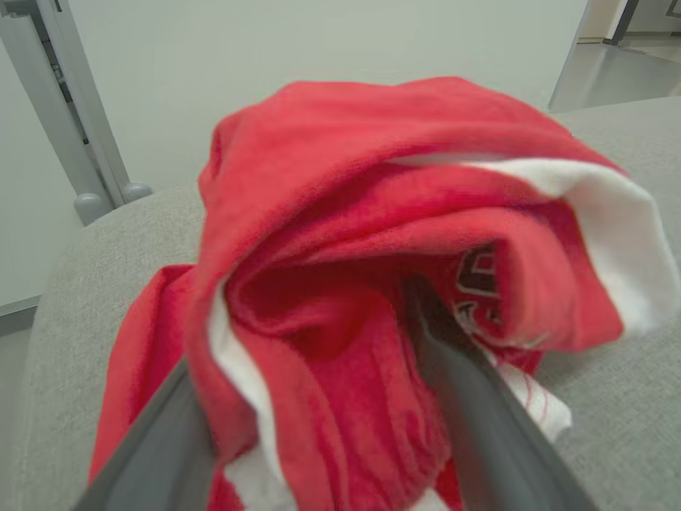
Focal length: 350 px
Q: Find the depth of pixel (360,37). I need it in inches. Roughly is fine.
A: 24 inches
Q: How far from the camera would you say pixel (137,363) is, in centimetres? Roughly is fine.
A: 11 centimetres
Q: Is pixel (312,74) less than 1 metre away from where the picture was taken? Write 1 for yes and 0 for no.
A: 1
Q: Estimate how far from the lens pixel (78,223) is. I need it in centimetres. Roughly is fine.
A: 54 centimetres
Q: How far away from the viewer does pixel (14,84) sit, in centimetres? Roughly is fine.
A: 42 centimetres
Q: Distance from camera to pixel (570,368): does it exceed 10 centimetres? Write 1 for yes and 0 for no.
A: 1
